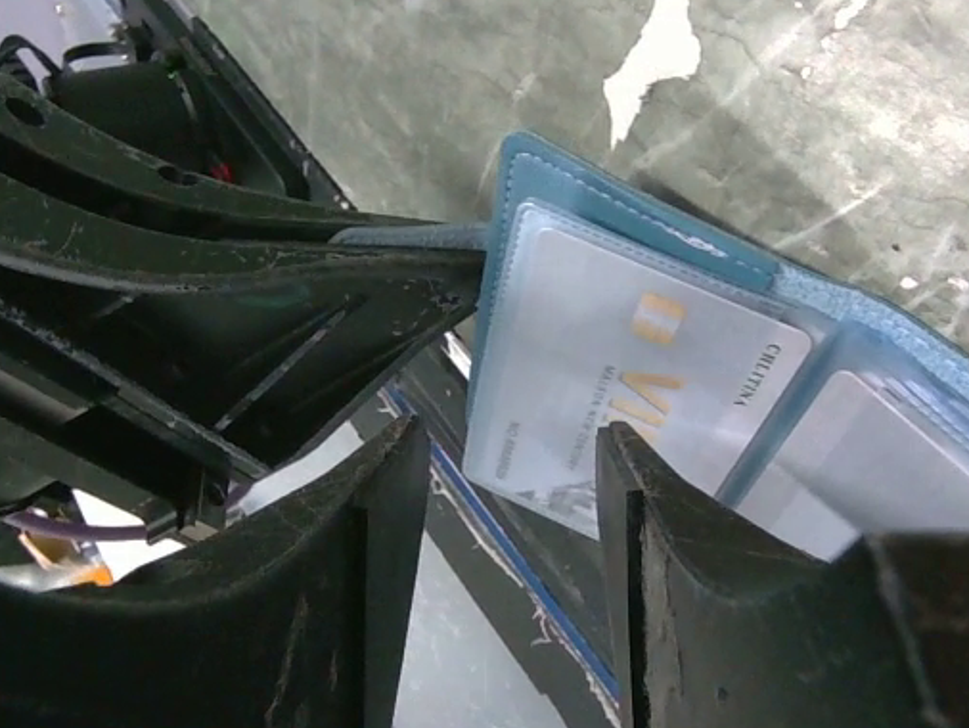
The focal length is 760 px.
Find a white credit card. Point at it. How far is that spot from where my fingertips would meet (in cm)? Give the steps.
Where the fingertips would meet: at (525, 422), depth ≈ 14.9 cm
White credit card: at (609, 332), depth ≈ 15.0 cm
Ahead = object depth - fingertip depth = 15.0 - 14.9 = 0.1 cm
Right of the fingertips ≈ 1.7 cm
Down from the fingertips ≈ -1.8 cm
Straight-line distance = sqrt(ahead^2 + right^2 + down^2) = sqrt(0.1^2 + 1.7^2 + (-1.8)^2) = 2.5 cm
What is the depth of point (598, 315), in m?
0.15
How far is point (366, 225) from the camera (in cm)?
19.1
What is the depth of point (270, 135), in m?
0.33
